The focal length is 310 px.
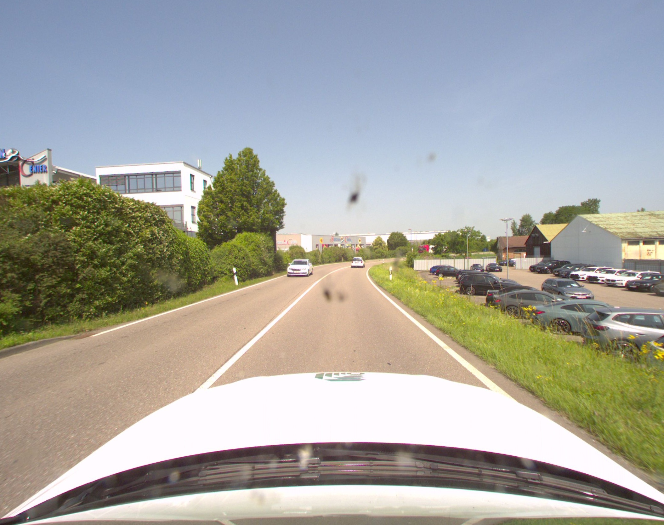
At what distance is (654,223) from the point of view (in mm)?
36872

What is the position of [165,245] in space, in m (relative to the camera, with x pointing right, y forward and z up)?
(-5.78, 10.61, 0.59)

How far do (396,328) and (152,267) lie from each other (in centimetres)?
815

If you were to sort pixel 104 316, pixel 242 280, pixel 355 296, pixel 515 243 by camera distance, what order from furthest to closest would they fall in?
pixel 515 243 > pixel 242 280 > pixel 355 296 > pixel 104 316

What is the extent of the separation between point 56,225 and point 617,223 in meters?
53.3

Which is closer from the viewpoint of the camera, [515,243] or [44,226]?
[44,226]

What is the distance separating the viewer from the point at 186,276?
12930 millimetres

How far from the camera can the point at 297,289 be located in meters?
15.4

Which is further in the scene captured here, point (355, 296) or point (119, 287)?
point (355, 296)

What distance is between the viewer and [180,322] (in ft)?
25.4

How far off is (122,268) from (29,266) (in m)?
1.83

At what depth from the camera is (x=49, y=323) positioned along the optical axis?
6896 millimetres

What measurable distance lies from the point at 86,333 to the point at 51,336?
0.67 metres

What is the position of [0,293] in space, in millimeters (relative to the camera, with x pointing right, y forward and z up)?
(-6645, 6197, -605)

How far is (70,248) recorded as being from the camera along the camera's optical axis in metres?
7.22

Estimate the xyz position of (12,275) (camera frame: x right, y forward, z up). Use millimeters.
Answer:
(-6140, 5942, -243)

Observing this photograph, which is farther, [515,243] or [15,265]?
[515,243]

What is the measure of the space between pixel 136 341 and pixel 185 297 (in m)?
7.01

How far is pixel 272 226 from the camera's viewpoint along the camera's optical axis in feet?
84.9

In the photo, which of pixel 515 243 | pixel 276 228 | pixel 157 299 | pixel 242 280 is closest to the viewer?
pixel 157 299

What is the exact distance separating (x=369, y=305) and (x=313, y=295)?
3563 mm

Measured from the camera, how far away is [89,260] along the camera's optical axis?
7632 millimetres

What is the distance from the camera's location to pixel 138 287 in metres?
9.27
